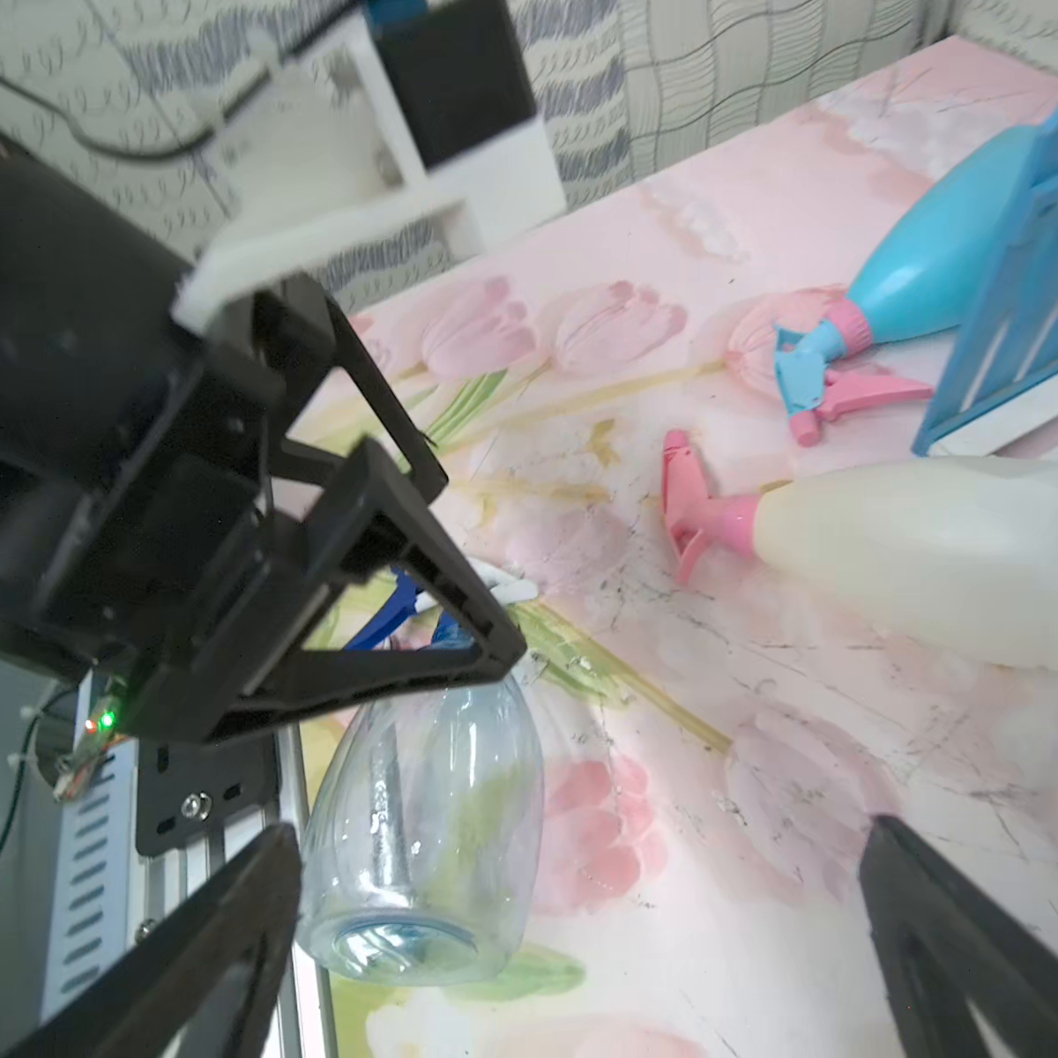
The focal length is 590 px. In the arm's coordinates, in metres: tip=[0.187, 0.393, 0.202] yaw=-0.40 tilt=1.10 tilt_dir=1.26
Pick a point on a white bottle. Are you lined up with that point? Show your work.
White bottle: at (961, 548)
Spot straight below the gripper: (649, 931)
Gap right in the image ~ 0.130 m
Gap up in the image ~ 0.109 m
Image right, in the arm's axes = (cos(yaw), sin(yaw)) = (cos(-0.40), sin(-0.40)) = (0.921, -0.389)
Image up, in the arm's axes = (-sin(yaw), cos(yaw)) = (0.389, 0.921)
Move = gap right * image right + gap up * image up = 0.130 * (0.921, -0.389) + 0.109 * (0.389, 0.921) = (0.162, 0.050) m
New position = tip + move = (0.187, 0.393) + (0.162, 0.050) = (0.349, 0.443) m
Length of the move = sqrt(0.162**2 + 0.050**2) = 0.170 m
Lined up (within 0.02 m)? 0.170 >= 0.02, so no
